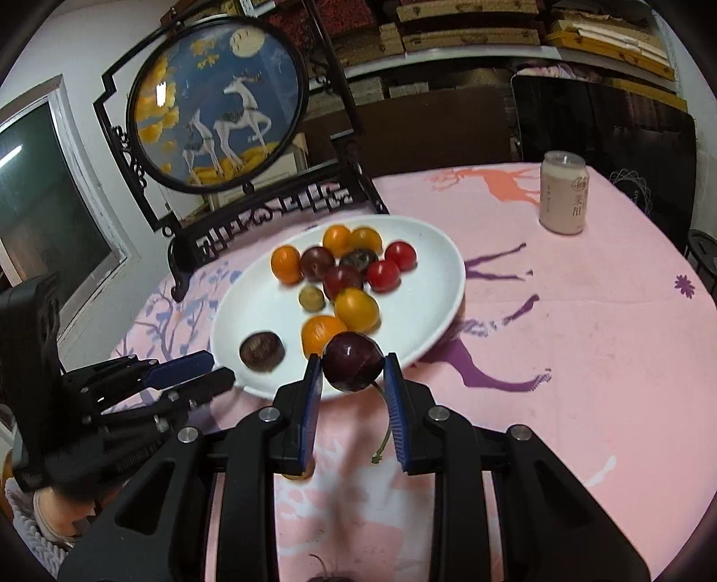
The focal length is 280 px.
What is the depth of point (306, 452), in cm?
6.8
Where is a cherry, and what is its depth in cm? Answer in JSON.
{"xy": [354, 366], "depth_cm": 11.5}
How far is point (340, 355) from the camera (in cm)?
11.7
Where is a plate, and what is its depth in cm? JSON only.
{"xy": [441, 273], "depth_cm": 25.0}
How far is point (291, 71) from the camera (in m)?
0.304
